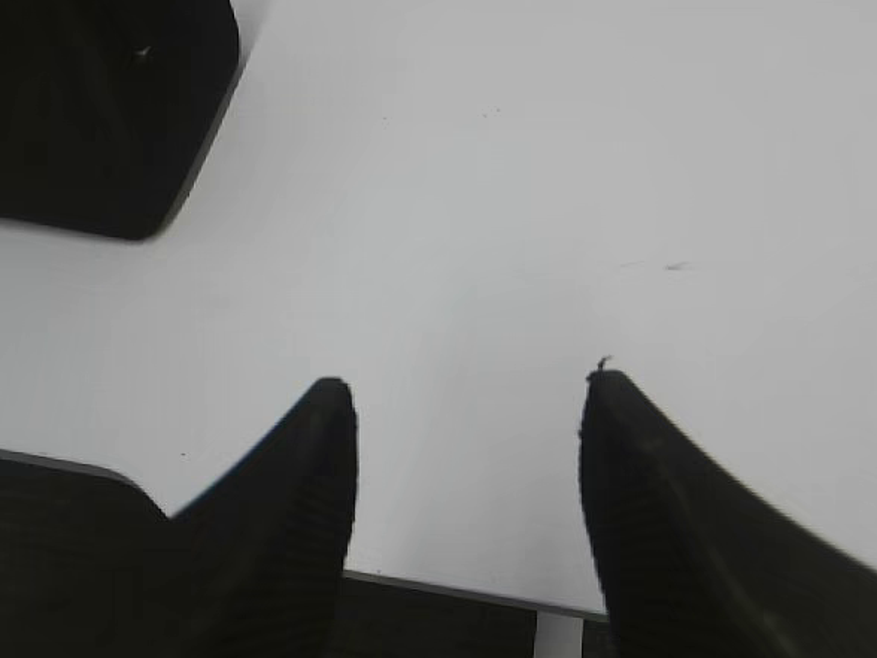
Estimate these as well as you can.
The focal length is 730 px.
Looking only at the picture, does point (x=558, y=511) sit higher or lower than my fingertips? lower
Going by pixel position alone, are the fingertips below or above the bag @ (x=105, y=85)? below
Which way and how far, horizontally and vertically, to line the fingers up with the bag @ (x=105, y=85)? 15.0 centimetres to the left, 2.0 centimetres up
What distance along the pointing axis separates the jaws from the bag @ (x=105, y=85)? 22.1 centimetres
